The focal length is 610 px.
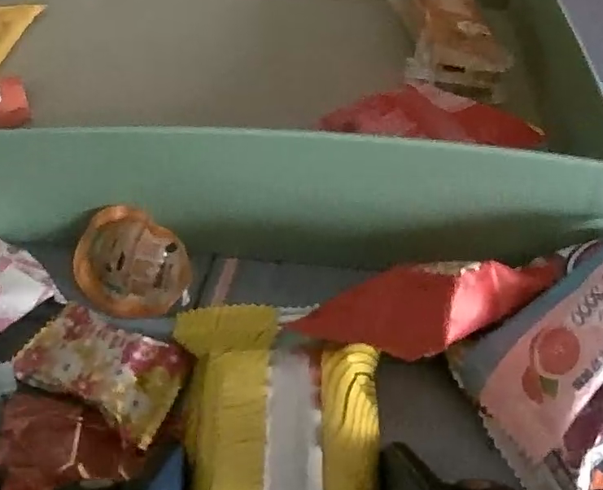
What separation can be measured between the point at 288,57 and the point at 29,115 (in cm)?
14.1

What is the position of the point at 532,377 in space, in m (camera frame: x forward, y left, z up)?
(0.150, -0.062, -0.034)

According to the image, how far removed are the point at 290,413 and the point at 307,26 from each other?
0.872ft

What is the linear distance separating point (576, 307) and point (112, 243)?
150mm

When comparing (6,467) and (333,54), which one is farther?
(333,54)

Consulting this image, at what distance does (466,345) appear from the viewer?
0.169 meters

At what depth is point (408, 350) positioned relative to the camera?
0.159 metres

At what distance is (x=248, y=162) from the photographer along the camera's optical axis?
187 mm

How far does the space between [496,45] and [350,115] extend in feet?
0.330

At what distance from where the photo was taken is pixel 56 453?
0.160 meters

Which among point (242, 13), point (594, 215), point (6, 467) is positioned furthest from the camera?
point (242, 13)

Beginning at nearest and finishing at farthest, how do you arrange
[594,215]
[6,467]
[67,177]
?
[6,467] < [594,215] < [67,177]

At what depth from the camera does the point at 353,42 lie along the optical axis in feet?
1.067

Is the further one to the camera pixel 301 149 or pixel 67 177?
pixel 67 177

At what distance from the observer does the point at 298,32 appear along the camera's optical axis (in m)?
0.337

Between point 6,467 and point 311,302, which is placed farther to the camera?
point 311,302

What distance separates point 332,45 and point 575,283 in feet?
0.694

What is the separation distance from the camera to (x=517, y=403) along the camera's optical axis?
0.150 meters

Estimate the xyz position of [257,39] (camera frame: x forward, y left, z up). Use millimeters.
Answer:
(332, 24, 118)

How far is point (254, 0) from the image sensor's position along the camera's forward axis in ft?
1.215

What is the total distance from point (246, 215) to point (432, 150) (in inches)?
2.64

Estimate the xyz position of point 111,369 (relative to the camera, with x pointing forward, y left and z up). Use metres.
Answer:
(0.175, 0.058, -0.037)

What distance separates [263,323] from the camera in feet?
0.555
